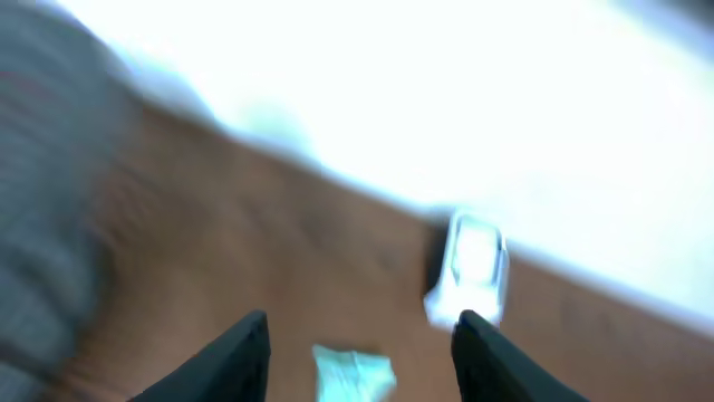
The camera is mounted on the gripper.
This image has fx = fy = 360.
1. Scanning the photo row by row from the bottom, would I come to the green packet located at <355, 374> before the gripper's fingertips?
yes
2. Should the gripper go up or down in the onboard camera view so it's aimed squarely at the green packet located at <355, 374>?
down
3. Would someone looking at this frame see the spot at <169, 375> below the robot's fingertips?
yes
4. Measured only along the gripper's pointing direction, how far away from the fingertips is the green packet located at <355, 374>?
215 mm
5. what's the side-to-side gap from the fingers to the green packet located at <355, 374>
5 mm to the left
